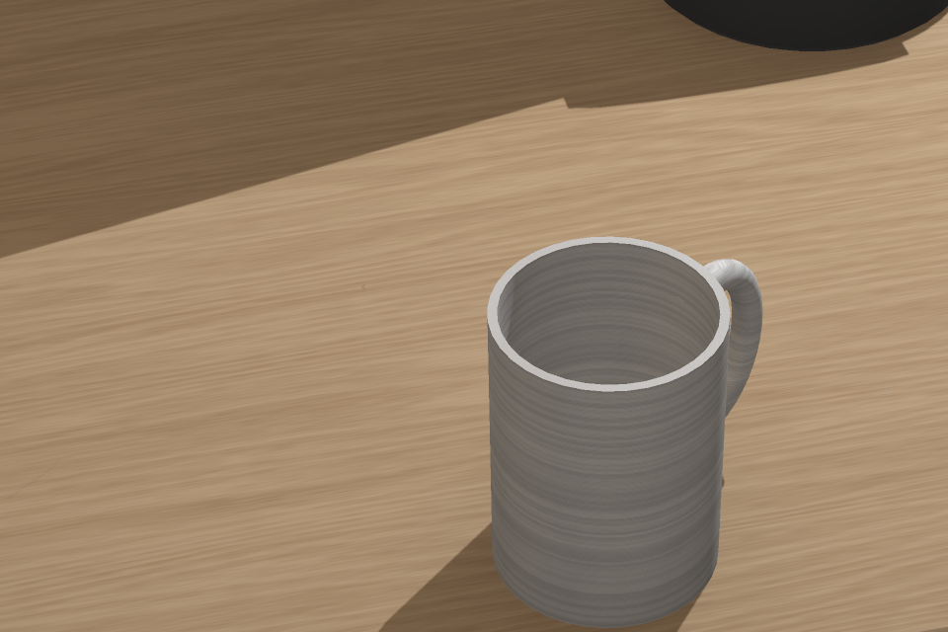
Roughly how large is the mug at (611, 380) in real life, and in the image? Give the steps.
Physical size ~ 12.1 cm
Edge pixels: (565, 621), (639, 240)
Size in pixels = sqrt((639 - 565)**2 + (621 - 240)**2) = 388 px
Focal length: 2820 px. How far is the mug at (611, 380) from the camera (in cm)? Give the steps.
Distance from the camera = focal length * physical size / size in pixels = 2820 * 12.1 / 388 = 87.9 cm
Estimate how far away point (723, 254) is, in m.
1.024
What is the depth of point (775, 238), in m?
1.031
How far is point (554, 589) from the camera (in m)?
0.877
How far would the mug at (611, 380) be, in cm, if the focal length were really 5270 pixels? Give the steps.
Distance from the camera = focal length * physical size / size in pixels = 5270 * 12.1 / 388 = 164.3 cm
